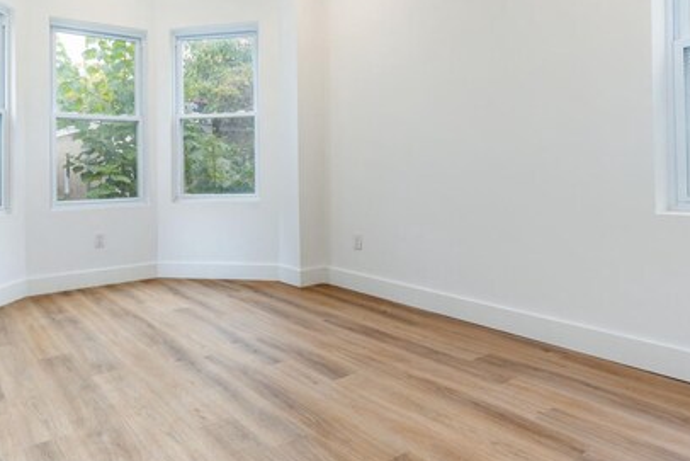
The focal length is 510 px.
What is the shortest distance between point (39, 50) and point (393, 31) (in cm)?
272

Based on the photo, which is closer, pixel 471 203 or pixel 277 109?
pixel 471 203

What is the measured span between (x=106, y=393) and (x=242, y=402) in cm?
60

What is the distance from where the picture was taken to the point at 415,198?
3.59m

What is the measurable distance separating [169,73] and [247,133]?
87 cm

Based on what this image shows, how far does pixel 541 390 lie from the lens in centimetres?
237

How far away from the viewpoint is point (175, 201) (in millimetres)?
4352

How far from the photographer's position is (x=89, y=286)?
400cm

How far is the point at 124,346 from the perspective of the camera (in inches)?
107

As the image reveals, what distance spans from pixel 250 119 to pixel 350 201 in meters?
1.16

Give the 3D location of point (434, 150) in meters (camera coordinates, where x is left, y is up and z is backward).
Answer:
(-0.57, 0.54, -3.44)

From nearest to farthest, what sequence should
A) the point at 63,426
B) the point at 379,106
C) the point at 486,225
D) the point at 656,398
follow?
the point at 63,426
the point at 656,398
the point at 486,225
the point at 379,106

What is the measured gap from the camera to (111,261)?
4.15 m

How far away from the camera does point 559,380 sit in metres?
2.48

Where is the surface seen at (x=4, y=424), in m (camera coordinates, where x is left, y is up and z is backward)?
(1.29, -0.74, -1.84)

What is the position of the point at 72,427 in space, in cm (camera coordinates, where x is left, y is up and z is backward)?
(102, -74, -185)

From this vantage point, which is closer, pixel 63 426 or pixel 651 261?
pixel 63 426

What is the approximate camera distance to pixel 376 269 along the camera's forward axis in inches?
155

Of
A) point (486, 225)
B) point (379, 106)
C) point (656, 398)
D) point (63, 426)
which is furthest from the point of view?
point (379, 106)

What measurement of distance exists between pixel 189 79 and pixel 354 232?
79.0 inches

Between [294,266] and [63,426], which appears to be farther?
[294,266]

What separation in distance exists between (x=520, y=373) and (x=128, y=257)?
3.19m

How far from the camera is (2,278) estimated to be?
3444mm
